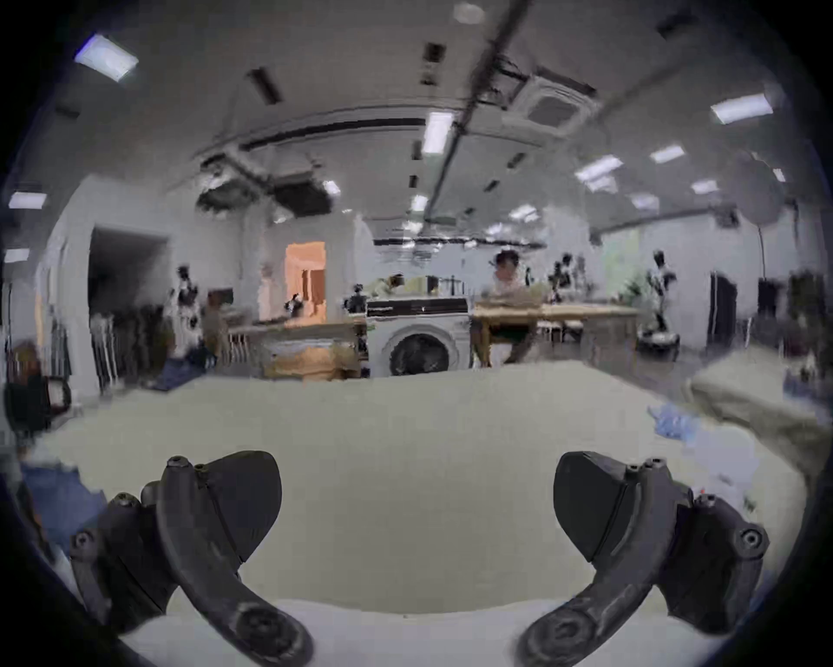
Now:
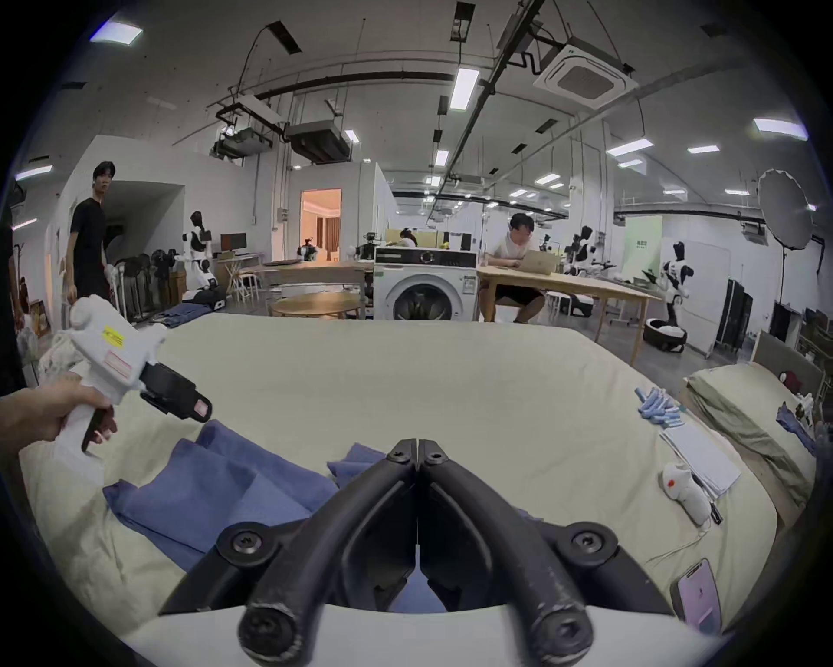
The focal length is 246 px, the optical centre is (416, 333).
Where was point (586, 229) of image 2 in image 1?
[566, 256]
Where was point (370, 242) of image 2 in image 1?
[358, 294]
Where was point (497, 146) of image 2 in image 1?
[471, 186]
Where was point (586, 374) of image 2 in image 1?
[597, 406]
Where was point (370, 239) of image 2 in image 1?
[357, 291]
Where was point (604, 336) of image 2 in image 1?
[599, 358]
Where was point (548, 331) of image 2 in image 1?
[552, 368]
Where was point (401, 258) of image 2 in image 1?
[393, 310]
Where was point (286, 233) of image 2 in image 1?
[272, 288]
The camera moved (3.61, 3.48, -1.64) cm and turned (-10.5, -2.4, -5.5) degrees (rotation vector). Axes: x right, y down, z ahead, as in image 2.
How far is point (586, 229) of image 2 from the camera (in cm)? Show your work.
Match in image 1: (566, 256)
Lens distortion: too large to triangulate
Depth ≈ 321.9 cm
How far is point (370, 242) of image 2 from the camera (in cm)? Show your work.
Match in image 1: (358, 294)
Lens distortion: small
Without the rotation = (358, 294) rotated by (10.5, 2.4, 5.5) degrees = (373, 241)
Shift in x = 373 - 370 = 3 px, too small to triangulate
Depth ≈ 264.2 cm
